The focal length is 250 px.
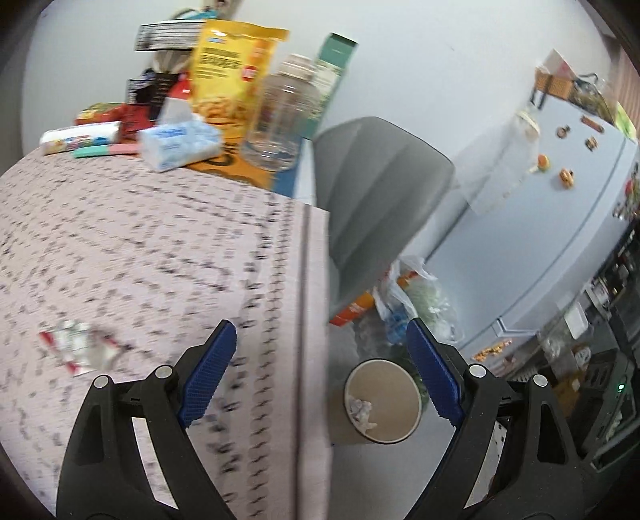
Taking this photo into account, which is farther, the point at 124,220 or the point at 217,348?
the point at 124,220

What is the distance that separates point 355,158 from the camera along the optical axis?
2.385 feet

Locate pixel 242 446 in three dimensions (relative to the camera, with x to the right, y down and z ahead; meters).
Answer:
(-0.056, 0.137, 0.132)

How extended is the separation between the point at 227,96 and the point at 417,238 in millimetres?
964

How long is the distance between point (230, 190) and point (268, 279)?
0.576ft

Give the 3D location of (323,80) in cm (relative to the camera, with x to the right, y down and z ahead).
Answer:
(1.0, -51.5, 58.8)

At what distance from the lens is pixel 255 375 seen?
17.9 cm

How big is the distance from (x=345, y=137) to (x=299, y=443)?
31.15 inches

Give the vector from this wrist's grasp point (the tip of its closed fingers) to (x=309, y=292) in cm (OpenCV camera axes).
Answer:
(-1.1, 0.5, 14.0)

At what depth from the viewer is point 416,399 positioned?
1.838 feet

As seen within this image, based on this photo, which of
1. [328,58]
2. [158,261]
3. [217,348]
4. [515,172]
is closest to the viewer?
[217,348]

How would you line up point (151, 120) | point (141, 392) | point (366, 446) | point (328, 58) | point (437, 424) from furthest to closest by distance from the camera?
point (437, 424) → point (366, 446) → point (328, 58) → point (151, 120) → point (141, 392)

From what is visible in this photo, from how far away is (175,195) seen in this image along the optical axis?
0.292 meters

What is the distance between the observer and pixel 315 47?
56.6 cm

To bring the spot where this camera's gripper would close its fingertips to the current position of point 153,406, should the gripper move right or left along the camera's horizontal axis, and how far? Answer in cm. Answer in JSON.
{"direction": "left", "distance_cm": 5.0}

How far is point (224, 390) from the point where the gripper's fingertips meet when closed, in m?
0.104

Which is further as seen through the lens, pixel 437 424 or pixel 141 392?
pixel 437 424

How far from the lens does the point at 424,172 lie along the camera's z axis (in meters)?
0.562

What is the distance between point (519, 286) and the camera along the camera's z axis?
0.635 metres

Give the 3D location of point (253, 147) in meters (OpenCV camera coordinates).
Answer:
(-0.123, -0.202, 0.414)

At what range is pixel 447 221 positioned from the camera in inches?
39.87

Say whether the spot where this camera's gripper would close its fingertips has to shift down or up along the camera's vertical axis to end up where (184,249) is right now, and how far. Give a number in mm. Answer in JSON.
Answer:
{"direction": "up", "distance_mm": 42}

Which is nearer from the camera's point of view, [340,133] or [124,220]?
[124,220]

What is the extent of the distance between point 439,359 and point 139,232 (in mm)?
298

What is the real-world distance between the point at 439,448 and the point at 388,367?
799mm

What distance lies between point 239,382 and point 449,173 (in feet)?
2.028

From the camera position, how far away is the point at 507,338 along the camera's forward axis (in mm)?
716
